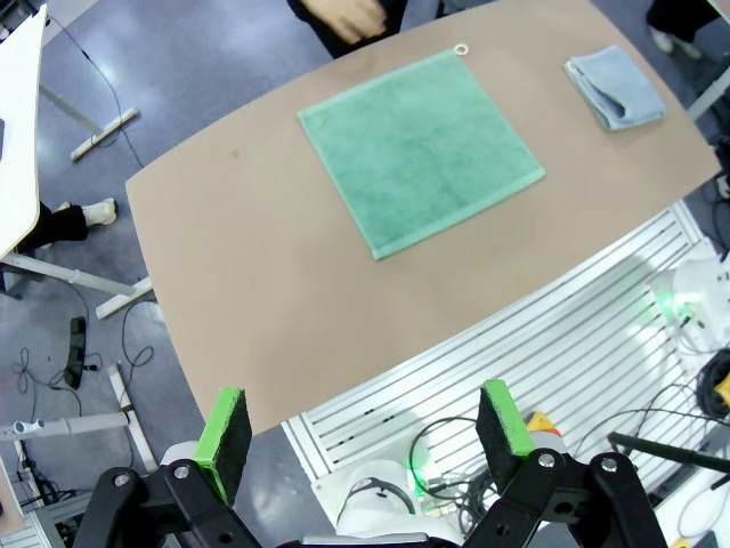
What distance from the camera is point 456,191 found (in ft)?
2.300

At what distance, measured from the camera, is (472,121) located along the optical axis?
723 mm

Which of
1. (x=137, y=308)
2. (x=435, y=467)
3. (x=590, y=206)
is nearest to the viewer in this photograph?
(x=590, y=206)

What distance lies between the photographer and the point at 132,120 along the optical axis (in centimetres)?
189.9

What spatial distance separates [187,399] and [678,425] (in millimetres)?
1713

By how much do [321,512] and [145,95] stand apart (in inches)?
89.11

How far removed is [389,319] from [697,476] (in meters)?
0.792

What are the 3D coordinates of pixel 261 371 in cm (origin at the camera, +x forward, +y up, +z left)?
(68.0, -15.4, 17.4)

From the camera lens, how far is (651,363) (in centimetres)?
73.0

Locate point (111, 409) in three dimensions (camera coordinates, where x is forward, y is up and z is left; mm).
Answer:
(1617, -596, 1180)

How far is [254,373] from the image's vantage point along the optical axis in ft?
2.234

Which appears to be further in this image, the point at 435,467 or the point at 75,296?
the point at 75,296

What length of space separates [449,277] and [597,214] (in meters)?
0.306

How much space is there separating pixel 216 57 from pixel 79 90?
1.068 m

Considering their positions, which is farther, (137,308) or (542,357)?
(137,308)

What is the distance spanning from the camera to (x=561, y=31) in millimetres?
748

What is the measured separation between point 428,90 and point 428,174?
0.609 feet

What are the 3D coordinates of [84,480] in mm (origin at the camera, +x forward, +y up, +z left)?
(1563, -993, 1397)

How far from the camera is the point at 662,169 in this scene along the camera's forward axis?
666mm

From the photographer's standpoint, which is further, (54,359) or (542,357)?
(54,359)

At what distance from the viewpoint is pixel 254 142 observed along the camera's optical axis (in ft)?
2.513

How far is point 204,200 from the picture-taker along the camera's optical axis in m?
0.754

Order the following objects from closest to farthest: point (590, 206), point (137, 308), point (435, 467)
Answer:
point (590, 206), point (435, 467), point (137, 308)
